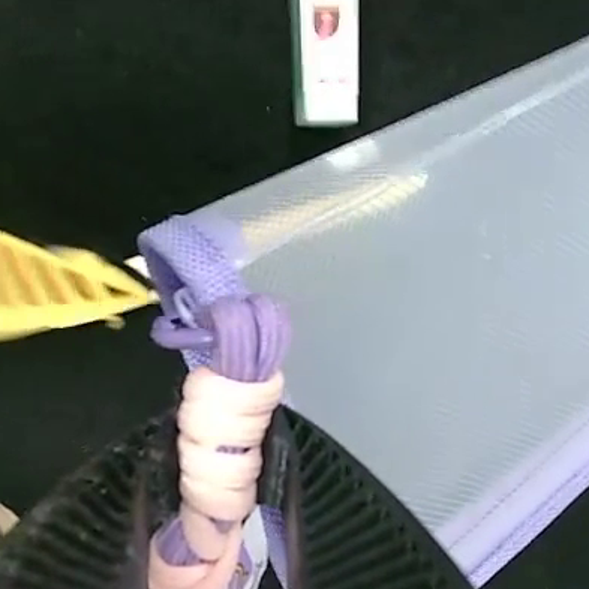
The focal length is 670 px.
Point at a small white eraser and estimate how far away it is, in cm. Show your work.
Position in the image: (324, 15)
Edge pixels: (294, 59), (357, 59)
Size in pixels = 357 - 294 = 63 px
Physical size ≈ 1.9 cm
Distance from the camera = focal length × physical size / size in pixels = 670 × 1.9 / 63 = 20.2 cm
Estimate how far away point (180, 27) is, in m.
0.200
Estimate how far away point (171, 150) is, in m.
0.206
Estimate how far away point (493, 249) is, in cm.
22.6
